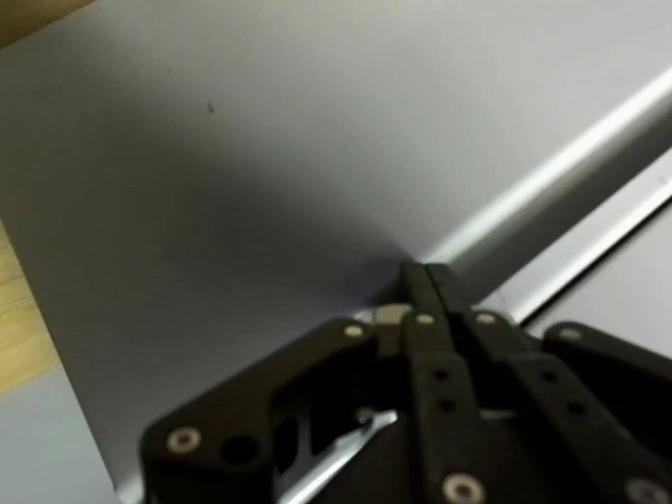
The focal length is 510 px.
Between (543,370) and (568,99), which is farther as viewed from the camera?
(568,99)

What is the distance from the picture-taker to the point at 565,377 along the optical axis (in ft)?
0.340

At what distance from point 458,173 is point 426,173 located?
0.011 metres

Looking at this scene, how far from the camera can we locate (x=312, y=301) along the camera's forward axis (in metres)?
0.177

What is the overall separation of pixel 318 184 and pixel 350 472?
0.119 meters

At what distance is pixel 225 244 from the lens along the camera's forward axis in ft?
0.604

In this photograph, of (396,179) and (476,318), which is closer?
(476,318)

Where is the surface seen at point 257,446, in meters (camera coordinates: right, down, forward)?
(-0.014, 0.035, 0.090)

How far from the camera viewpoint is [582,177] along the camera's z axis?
0.621ft

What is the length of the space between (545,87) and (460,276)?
80 mm

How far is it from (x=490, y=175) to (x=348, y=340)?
9.8 cm

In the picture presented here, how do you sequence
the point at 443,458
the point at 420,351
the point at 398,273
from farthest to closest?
the point at 398,273 → the point at 420,351 → the point at 443,458

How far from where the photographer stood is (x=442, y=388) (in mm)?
99

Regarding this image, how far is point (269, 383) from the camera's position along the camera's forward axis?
0.337 feet

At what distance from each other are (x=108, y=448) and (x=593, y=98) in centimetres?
21.0

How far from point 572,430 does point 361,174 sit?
0.120 metres

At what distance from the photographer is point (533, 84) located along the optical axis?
0.639ft

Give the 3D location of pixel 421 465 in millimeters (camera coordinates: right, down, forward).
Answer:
(13, 33, 79)

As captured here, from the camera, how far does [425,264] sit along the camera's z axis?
164mm

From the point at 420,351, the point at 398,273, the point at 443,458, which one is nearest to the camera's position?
the point at 443,458

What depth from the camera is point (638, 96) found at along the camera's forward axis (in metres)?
0.191

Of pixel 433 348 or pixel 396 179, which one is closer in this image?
pixel 433 348

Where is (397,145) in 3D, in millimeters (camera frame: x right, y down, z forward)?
(23, -40, 191)
